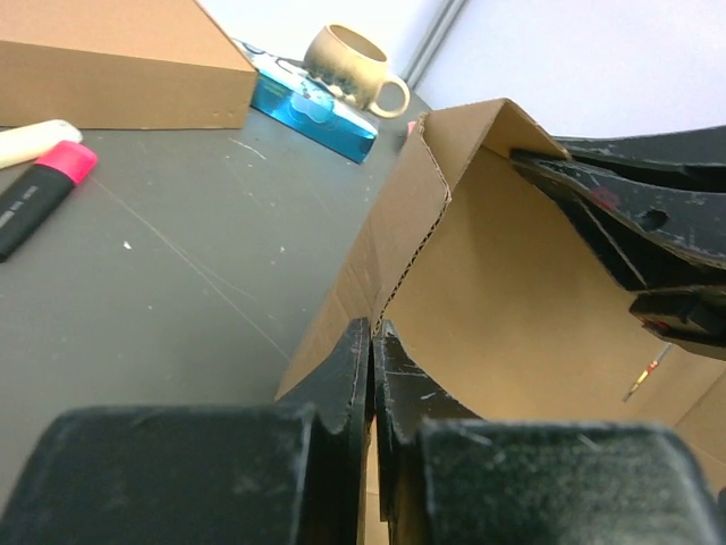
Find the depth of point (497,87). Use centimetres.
Close to 75.4 cm.
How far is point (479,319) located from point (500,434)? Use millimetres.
Just about 228 mm.
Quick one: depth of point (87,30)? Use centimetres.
Its depth is about 32.5 cm.
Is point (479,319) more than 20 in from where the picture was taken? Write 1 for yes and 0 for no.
0
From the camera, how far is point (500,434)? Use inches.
It's roughly 1.3 in from the lens.
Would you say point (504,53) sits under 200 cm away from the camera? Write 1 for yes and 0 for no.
1
